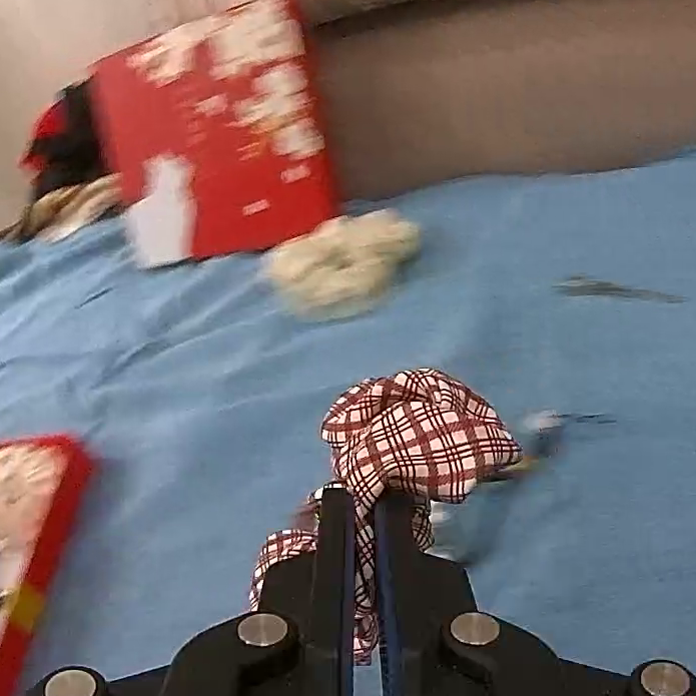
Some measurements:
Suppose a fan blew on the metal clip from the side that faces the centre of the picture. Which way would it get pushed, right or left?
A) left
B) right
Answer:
B)
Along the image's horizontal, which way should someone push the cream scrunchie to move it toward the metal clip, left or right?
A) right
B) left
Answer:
A)
